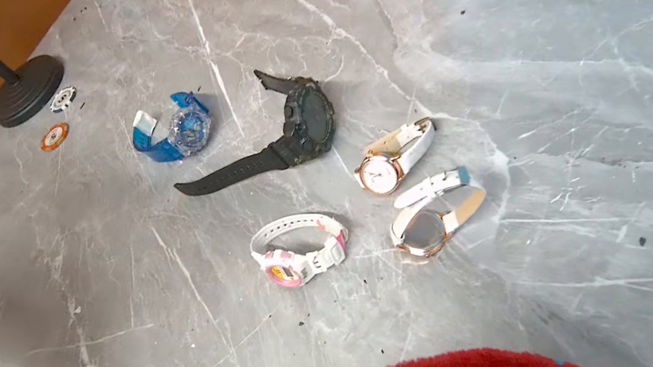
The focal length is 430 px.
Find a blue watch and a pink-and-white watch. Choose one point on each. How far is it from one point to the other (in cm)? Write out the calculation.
Blue watch: at (185, 139), depth ≈ 39.4 cm
Pink-and-white watch: at (291, 269), depth ≈ 29.1 cm
Gap across the image ≈ 14.7 cm
Depth gap = 39.4 − 29.1 = 10.3 cm
Straight-line distance = √(gap across the image² + depth gap²) = √(14.7² + 10.3²) = 17.9 cm
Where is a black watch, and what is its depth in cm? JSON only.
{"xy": [304, 142], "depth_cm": 32.2}
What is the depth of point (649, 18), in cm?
30.3
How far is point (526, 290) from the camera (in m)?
0.250
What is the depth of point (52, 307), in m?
0.390
